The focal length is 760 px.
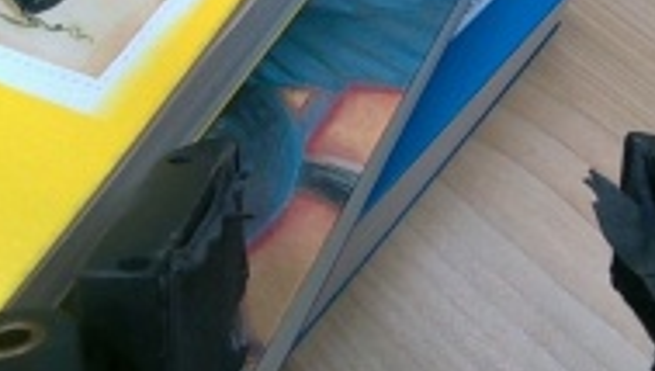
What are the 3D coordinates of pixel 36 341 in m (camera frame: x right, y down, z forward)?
(-0.025, 0.013, 0.067)

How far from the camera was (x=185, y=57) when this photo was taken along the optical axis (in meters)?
0.098

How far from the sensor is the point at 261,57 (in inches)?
5.16

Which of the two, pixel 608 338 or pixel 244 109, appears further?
pixel 608 338

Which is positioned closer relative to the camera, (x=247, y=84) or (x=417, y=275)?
(x=247, y=84)

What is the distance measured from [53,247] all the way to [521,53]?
0.126 m

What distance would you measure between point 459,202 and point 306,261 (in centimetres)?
7.8

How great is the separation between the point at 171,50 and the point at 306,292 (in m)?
0.041

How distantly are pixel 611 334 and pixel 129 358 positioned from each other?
0.412 feet

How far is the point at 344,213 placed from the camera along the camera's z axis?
0.386 feet

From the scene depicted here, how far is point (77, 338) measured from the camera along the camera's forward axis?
67 millimetres

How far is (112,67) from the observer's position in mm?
100

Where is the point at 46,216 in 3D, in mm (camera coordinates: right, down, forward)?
(-30, 3, 82)

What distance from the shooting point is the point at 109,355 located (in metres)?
0.070

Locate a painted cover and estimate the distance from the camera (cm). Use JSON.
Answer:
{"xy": [365, 12], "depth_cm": 13.8}

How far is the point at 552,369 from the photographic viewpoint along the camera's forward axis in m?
0.160

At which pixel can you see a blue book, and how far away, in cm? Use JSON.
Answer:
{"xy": [486, 50], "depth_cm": 16.0}

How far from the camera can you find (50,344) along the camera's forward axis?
0.066 m

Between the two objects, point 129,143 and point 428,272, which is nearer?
point 129,143
